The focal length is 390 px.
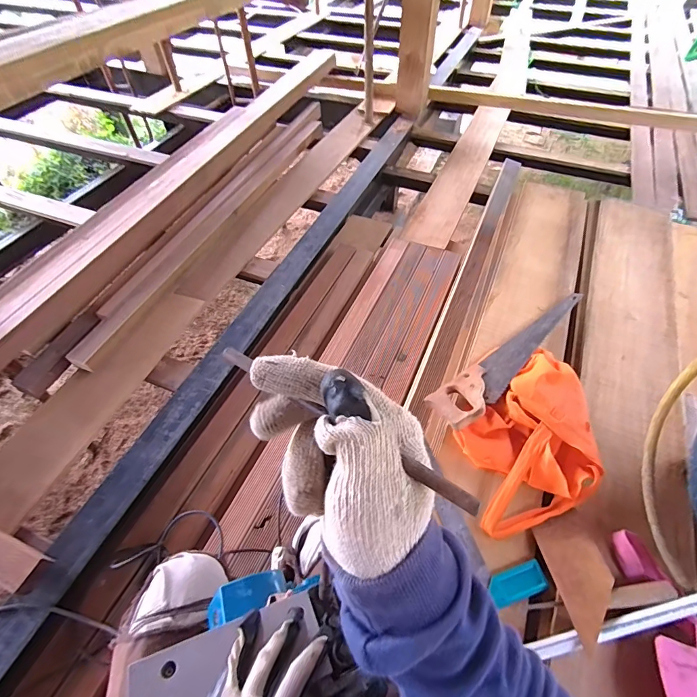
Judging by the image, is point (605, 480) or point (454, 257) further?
point (454, 257)

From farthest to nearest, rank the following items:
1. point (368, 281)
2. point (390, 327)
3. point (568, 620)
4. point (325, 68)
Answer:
point (325, 68) → point (368, 281) → point (390, 327) → point (568, 620)

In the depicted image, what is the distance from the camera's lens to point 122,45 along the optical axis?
44.52 inches

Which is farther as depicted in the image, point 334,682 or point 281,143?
point 281,143

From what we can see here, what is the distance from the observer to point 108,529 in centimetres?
88.2

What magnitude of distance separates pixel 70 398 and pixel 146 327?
0.271m

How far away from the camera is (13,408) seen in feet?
7.259

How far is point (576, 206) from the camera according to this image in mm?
1187

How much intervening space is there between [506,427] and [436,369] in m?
0.326

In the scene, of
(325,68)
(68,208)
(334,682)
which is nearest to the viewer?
(334,682)

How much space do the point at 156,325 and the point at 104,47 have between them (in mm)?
762

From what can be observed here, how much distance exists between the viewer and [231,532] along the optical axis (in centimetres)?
92.1

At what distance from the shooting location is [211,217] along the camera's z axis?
58.54 inches

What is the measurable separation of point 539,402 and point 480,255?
0.735 meters

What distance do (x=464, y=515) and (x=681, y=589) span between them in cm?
30.2

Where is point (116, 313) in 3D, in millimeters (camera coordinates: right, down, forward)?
(-691, -104, 1177)

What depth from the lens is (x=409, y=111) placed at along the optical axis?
7.021ft

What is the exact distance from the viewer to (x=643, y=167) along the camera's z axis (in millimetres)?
2077

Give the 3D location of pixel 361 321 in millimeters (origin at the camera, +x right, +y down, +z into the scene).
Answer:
(45, -88, 1294)

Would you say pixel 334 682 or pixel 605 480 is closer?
pixel 334 682

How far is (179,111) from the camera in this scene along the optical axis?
7.135 feet

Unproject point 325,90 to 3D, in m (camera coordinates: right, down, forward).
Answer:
(-0.125, -1.454, 2.215)

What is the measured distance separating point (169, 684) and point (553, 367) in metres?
0.715
